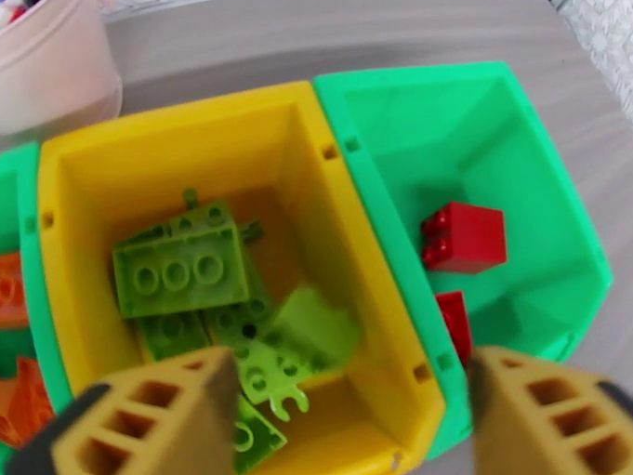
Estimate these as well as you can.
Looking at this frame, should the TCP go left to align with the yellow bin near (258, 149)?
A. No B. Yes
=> B.
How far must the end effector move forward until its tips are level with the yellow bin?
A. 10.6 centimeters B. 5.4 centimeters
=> A.
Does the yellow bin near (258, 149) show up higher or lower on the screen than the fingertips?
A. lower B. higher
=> B.
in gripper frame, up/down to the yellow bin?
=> Up 1.6 centimeters
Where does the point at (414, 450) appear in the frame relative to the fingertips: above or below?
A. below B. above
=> A.
